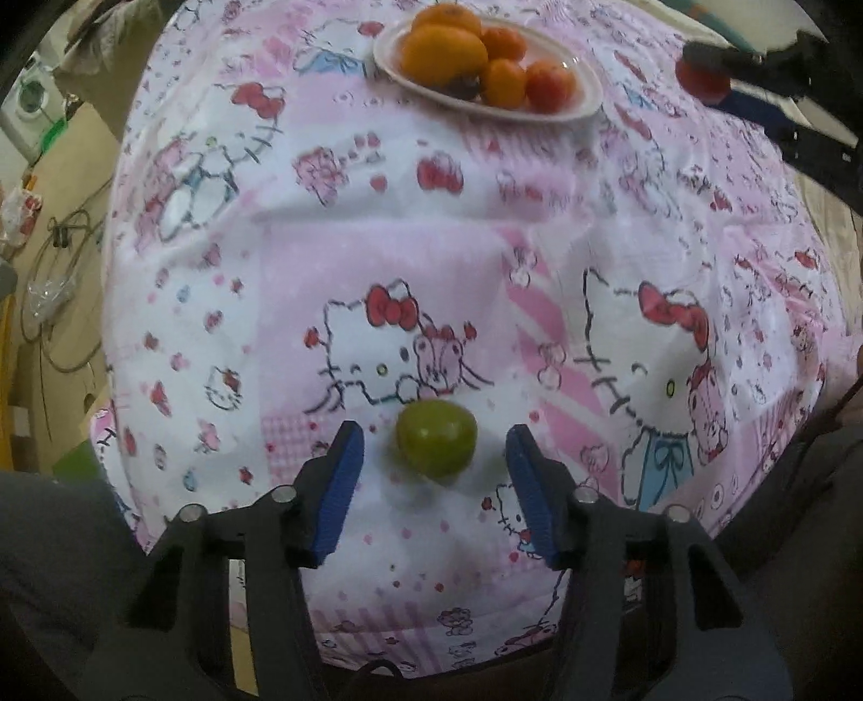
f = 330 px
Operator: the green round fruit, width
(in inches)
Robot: 1.2 inches
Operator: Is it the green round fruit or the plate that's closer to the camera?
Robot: the green round fruit
